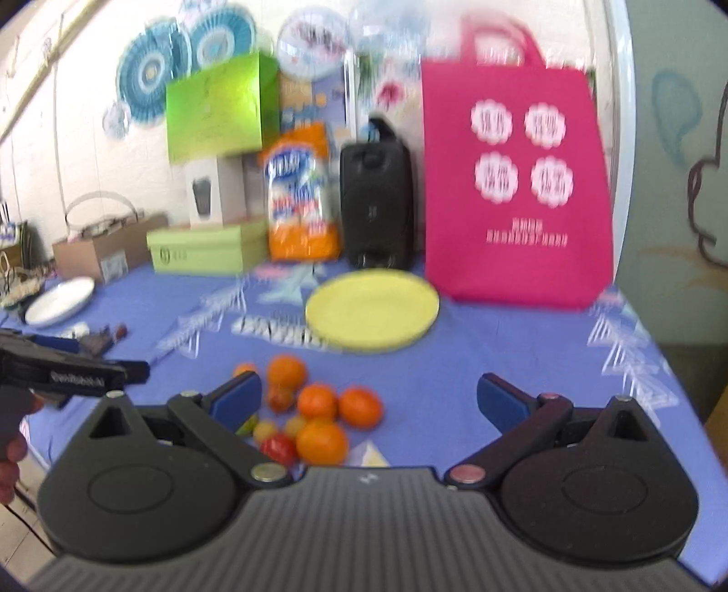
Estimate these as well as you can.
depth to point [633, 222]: 542 millimeters
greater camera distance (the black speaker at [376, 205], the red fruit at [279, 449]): the black speaker
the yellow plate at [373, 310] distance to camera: 492 millimeters
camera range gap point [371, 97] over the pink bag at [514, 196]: 131 millimeters
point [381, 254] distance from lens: 595 millimeters
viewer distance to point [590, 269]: 427 millimeters
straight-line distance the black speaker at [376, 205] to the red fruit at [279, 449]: 423 millimeters
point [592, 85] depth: 457 millimeters
